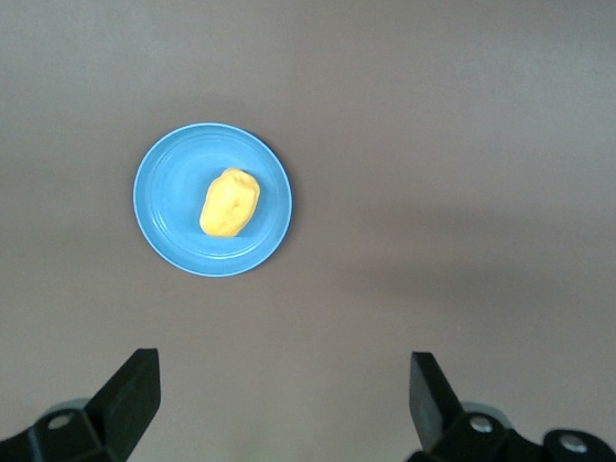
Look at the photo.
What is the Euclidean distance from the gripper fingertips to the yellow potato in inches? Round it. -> roughly 14 inches
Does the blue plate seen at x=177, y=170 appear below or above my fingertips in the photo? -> above
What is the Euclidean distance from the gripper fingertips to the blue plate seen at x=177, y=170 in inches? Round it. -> roughly 17 inches
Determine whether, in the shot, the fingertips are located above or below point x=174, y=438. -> above
